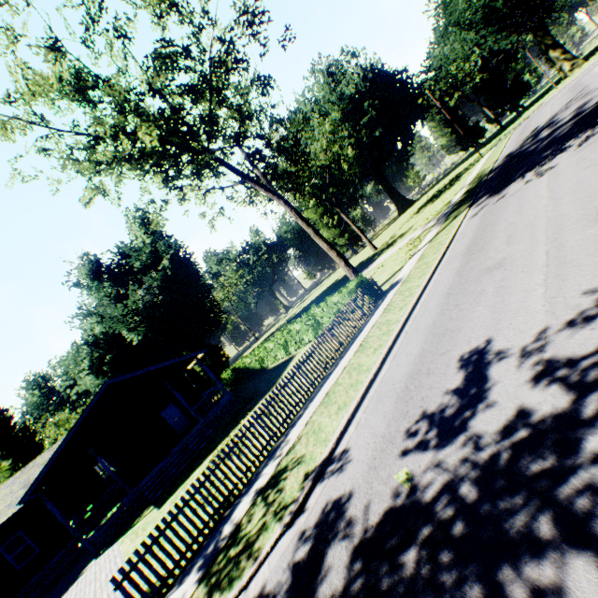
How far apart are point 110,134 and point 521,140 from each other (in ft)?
108

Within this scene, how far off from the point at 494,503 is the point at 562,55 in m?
75.3

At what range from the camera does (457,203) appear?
2384cm

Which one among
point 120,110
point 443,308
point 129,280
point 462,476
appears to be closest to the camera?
point 462,476

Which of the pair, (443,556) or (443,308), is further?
(443,308)

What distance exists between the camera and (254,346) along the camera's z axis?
68125 millimetres

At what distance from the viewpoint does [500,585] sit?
9.44 ft

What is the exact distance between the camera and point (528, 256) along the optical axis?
7.98 metres

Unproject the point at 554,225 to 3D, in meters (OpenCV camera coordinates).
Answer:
(7.14, -2.05, 8.35)

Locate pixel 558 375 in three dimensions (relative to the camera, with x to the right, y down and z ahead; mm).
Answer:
(3740, 1098, 4312)

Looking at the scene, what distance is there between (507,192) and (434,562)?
17.3 meters

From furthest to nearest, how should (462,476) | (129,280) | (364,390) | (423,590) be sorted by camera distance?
(129,280) > (364,390) > (462,476) > (423,590)

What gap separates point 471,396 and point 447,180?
2432 inches

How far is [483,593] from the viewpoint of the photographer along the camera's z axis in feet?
9.57

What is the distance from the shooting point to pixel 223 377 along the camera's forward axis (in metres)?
31.4

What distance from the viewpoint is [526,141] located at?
24.9 meters

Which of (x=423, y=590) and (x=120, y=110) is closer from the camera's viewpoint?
(x=423, y=590)

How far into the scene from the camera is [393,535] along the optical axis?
413 centimetres

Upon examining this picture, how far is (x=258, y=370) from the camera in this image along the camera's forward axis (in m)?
26.2

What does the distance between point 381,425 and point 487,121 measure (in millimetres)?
92405

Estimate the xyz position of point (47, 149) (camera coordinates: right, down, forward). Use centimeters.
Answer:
(-1358, -804, 1612)

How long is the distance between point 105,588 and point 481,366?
1443 centimetres

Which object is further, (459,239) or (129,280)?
(129,280)
